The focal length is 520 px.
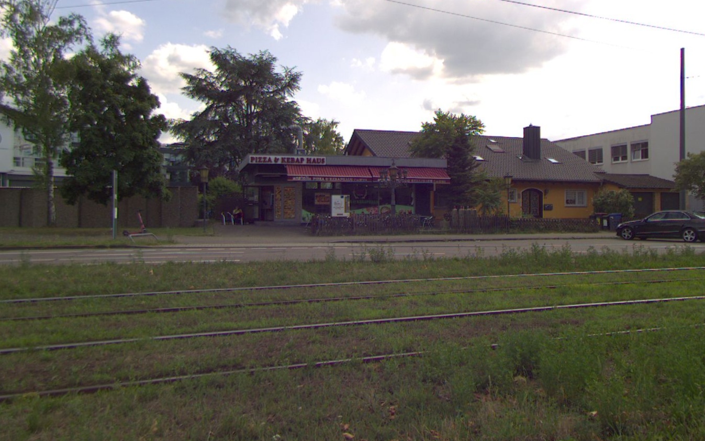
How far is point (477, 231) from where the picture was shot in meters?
26.5

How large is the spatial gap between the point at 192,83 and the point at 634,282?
5289 centimetres

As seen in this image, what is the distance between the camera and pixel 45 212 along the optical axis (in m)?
28.5

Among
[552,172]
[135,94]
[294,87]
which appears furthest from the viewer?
[294,87]

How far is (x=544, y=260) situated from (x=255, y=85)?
160ft

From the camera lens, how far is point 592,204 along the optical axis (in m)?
33.0

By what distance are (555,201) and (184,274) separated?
34.1 m

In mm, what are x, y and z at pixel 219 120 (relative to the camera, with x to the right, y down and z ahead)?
(-14037, -10256, 55127)

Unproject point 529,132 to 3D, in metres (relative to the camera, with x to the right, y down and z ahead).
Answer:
(14.44, -6.84, 40.93)

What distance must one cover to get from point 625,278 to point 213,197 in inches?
1220

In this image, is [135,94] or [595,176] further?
[595,176]

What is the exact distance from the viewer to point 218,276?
9604 millimetres

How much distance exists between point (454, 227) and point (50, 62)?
23839 millimetres

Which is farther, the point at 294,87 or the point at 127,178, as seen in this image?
the point at 294,87

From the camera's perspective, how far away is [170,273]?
32.3 ft

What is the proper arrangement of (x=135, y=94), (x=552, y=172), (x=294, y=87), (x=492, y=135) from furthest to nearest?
(x=294, y=87) → (x=492, y=135) → (x=552, y=172) → (x=135, y=94)

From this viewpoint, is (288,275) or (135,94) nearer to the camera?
(288,275)

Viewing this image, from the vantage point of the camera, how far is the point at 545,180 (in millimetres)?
38093

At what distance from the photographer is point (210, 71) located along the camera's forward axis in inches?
2114

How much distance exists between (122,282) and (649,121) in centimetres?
4745

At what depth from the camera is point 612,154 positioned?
53413 mm

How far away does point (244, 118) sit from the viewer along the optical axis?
194ft

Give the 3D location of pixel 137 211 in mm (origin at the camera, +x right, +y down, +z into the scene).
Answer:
(-12355, -520, 30583)
